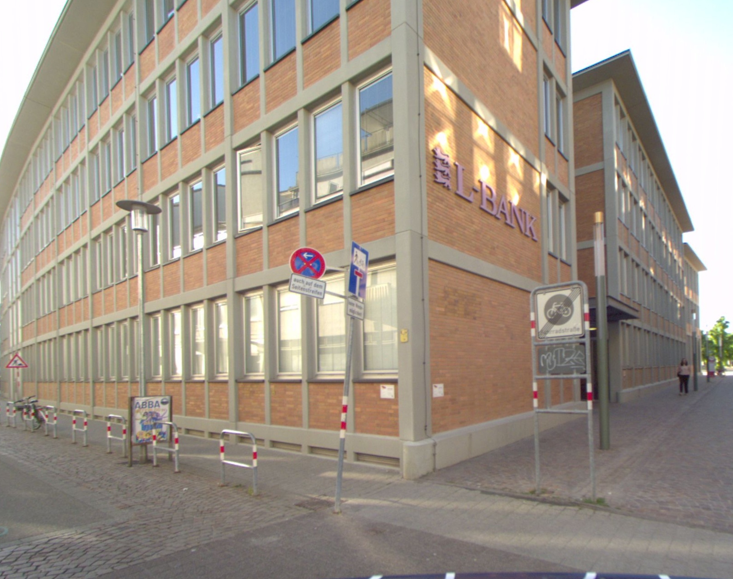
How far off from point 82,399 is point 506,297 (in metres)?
17.4

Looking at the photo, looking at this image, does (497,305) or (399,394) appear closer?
(399,394)

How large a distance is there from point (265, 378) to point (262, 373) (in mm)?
156

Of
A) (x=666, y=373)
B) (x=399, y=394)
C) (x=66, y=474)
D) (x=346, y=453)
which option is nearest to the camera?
(x=399, y=394)

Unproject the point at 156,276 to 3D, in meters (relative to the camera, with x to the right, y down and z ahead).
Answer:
(-5.55, -0.21, 13.19)

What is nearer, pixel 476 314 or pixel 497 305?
pixel 476 314

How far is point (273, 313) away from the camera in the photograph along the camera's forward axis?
30.1 feet

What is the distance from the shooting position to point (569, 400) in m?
10.9

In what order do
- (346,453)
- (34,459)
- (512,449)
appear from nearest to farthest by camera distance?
(346,453) → (512,449) → (34,459)

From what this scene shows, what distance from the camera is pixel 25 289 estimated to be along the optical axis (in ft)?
93.2

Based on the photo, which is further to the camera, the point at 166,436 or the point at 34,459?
the point at 34,459

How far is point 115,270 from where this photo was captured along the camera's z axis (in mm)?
15999

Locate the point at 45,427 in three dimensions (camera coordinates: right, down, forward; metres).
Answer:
(-9.24, 4.21, 13.98)

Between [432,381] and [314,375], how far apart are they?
2.45 meters

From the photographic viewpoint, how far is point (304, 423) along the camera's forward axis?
7.90 metres

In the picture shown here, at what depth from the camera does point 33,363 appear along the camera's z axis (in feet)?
88.1

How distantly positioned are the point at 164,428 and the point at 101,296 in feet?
33.0

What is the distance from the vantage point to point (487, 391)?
7.74m

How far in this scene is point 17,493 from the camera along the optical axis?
7080 millimetres

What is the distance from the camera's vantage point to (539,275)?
399 inches

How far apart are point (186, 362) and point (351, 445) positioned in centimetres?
649

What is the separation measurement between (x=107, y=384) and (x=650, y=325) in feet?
79.7

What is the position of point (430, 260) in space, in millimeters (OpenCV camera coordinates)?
(1089, -465, 6812)
